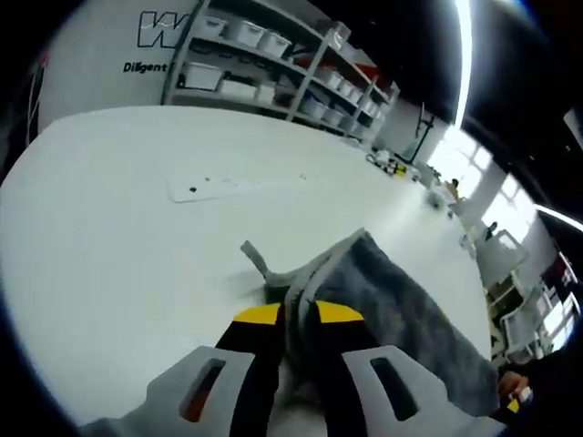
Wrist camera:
Q1. Let me check the distance from the spot at pixel x=138, y=191 to the white table at x=137, y=236. Measure in inches. Just the number.
A1. 3.1

Q2. Let me check the distance from the spot at pixel x=359, y=160 to the spot at pixel x=154, y=150. Measure in inches. Just the number.
A2. 32.9

Q3. Let me check the distance from the spot at pixel x=261, y=211 to the spot at pixel x=157, y=225. Measure in inches. Just the number.
A3. 5.3

Q4. Let me check the distance from the spot at pixel x=285, y=85 to the spot at pixel x=213, y=132. Measure in inches. Just the number.
A4. 119.9

Q5. What's the depth of the spot at pixel x=213, y=132 in this frame in inches? Just the number.
A5. 16.9

